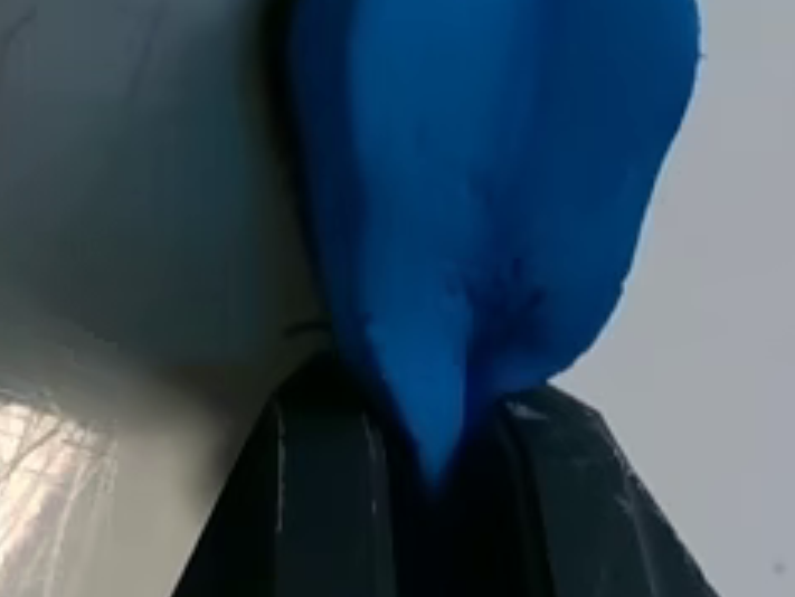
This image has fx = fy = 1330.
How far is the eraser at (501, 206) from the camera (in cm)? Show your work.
Physical span ≈ 3.0 cm
Opposite edges: (303, 217), (648, 199)
Apparent span = √((648 − 303)² + (217 − 199)²) = 345 px
Distance from the camera = focal length × physical span ÷ apparent span = 1330 × 3.0 ÷ 345 = 11.6 cm
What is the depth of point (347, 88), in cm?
10.5
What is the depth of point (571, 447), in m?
0.105
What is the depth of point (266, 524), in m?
0.098
